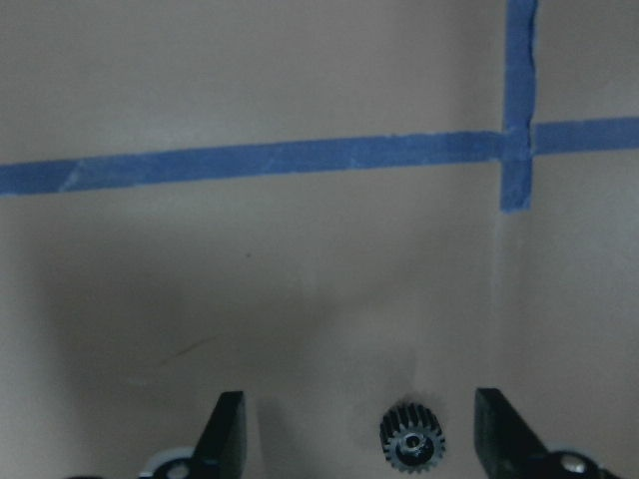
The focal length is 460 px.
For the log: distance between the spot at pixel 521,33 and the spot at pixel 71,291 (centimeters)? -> 16.5
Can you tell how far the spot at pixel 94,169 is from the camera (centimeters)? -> 14.5
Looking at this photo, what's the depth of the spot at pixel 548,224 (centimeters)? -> 15.4
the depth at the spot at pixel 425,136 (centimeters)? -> 14.5
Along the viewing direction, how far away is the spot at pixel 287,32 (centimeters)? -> 13.7
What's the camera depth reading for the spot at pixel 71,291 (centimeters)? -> 15.5
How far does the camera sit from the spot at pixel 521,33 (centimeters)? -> 13.9
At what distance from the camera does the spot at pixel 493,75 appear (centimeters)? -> 14.2
